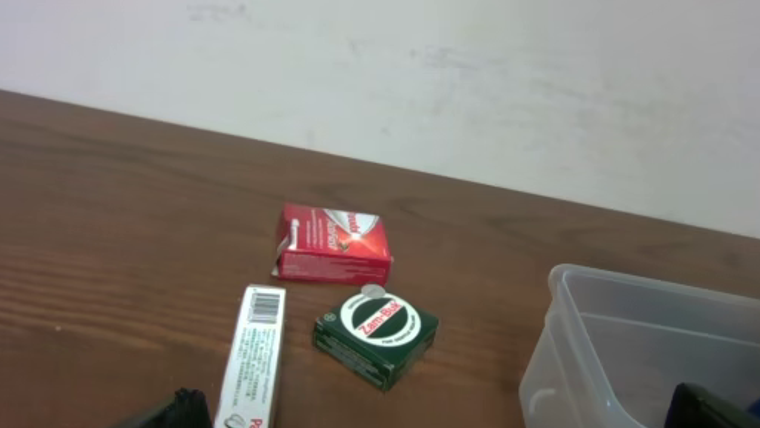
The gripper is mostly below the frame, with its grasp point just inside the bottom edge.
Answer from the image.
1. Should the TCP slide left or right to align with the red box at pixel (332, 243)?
left
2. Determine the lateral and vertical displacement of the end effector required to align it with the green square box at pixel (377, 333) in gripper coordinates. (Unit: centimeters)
Shift 3.3 cm left and 12.3 cm down.
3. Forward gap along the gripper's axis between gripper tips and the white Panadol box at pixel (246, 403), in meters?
0.096 m.
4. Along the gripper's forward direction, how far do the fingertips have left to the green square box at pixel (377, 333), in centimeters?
18.9 cm.
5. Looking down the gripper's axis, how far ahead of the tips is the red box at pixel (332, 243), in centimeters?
27.4 cm more.
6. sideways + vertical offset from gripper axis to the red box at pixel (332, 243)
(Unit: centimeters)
The gripper should go 7.6 cm left and 9.9 cm down.
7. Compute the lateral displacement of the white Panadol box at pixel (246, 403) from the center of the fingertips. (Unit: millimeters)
83 mm left, more or less.
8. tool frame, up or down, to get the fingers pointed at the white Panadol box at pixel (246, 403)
Shift down.
